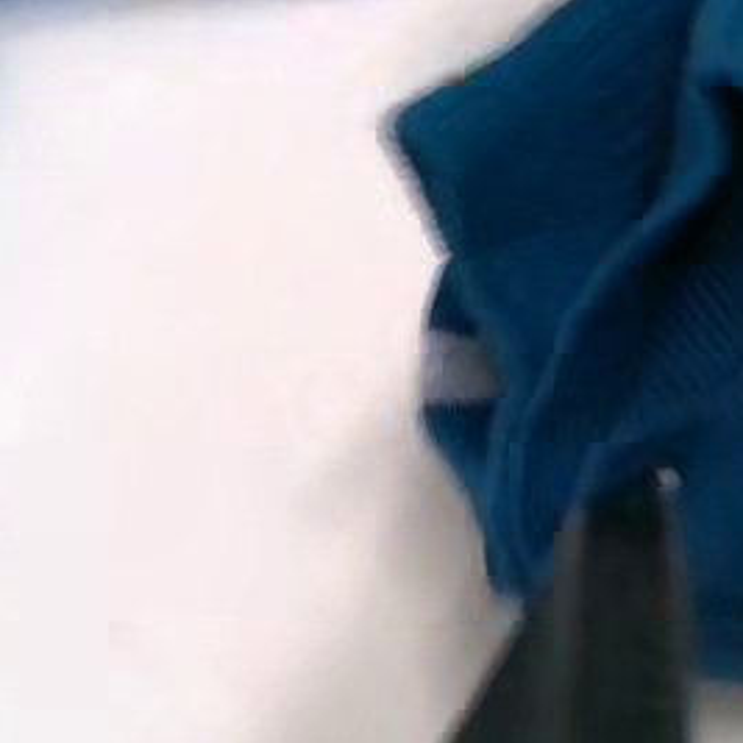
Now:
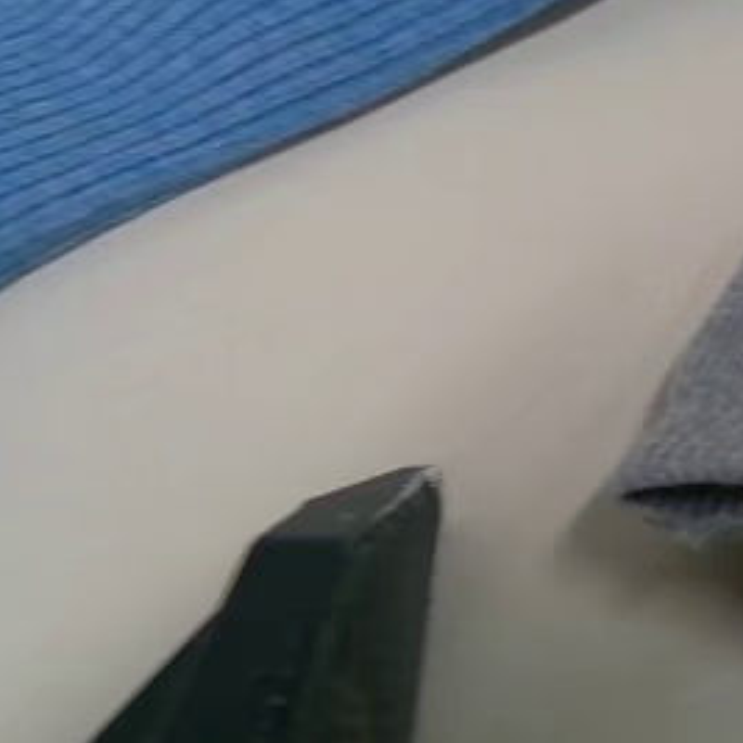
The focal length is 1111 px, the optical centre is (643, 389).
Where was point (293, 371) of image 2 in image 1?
out of view
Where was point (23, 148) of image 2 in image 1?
out of view
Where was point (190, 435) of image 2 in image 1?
out of view
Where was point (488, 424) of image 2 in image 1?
out of view
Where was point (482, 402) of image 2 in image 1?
out of view
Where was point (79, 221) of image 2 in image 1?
out of view
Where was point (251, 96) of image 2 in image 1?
out of view
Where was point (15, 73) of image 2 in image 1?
out of view
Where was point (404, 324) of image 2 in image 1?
out of view
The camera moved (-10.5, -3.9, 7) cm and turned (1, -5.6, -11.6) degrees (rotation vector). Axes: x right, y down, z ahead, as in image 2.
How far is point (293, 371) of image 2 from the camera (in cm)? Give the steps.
In image 1: out of view, so can't triangulate
Depth ≈ 10.7 cm
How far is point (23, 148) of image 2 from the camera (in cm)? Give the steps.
In image 1: out of view, so can't triangulate
Depth ≈ 11.3 cm
